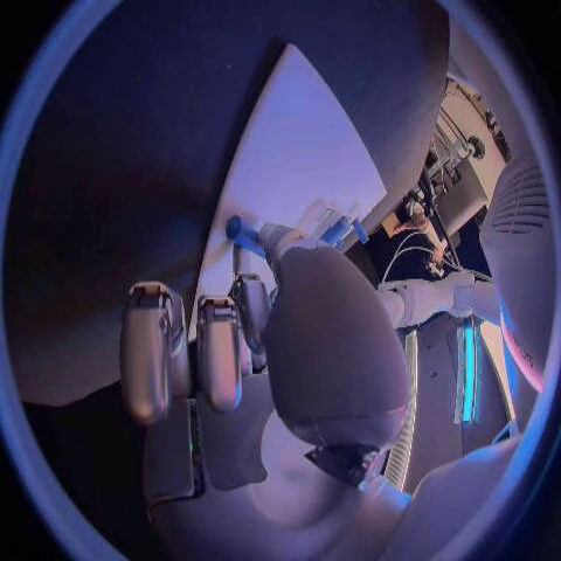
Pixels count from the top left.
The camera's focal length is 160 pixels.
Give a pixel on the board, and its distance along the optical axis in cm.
(304, 152), 10 cm
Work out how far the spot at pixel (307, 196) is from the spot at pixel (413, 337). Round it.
The segment joining the spot at pixel (307, 196) and the spot at pixel (413, 337) has a length of 346 cm.
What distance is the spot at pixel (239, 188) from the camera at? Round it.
The spot at pixel (239, 188) appears at a camera distance of 9 cm.
